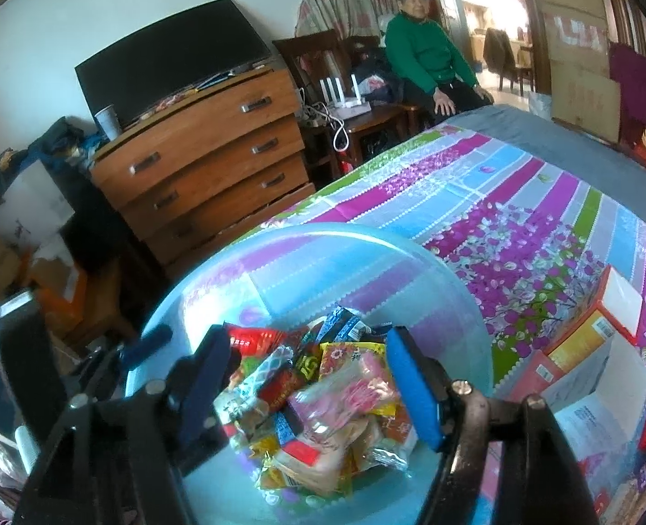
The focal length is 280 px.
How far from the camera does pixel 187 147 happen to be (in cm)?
80.9

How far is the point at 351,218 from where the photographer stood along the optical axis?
21.37 inches

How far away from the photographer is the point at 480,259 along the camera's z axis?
1.323ft

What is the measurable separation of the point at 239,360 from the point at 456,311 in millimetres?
184

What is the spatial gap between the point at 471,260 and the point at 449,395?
389mm

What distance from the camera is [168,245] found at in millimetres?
1021

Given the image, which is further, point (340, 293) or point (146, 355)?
point (340, 293)

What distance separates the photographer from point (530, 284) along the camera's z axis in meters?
0.35

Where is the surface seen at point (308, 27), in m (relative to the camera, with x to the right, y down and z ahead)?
(-0.055, -1.378, 1.207)

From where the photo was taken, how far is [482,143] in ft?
2.18

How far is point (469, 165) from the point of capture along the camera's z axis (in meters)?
0.60

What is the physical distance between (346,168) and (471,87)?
0.93 meters

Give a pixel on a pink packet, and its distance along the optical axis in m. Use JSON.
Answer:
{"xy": [349, 398], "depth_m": 0.226}

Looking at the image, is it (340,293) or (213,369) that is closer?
(213,369)

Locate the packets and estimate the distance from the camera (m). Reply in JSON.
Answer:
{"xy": [321, 411], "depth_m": 0.218}

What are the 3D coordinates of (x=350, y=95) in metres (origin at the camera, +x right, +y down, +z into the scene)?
(0.163, -0.913, 1.337)

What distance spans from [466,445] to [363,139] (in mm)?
1407

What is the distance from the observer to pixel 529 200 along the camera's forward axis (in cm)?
47.0

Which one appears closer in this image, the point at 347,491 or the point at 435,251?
the point at 347,491
